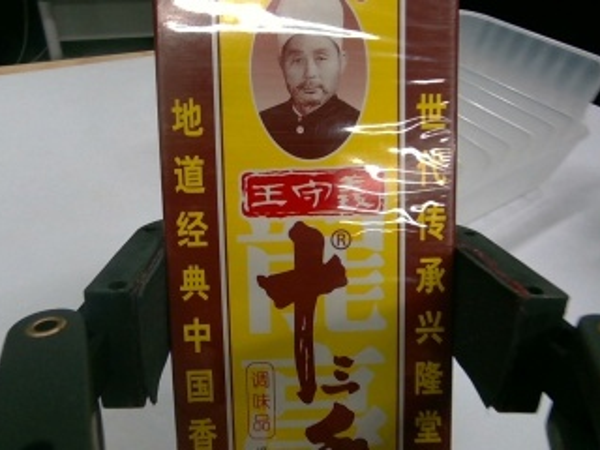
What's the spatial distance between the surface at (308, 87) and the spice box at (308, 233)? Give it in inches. Roughly 1.0 in
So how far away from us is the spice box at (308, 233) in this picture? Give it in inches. Roughly 3.0 in
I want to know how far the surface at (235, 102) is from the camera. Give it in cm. Roughly 7.2 cm
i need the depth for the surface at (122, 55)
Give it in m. Roughly 0.405 m
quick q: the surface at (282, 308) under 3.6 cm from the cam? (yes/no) No
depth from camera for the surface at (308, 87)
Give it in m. Roughly 0.073 m
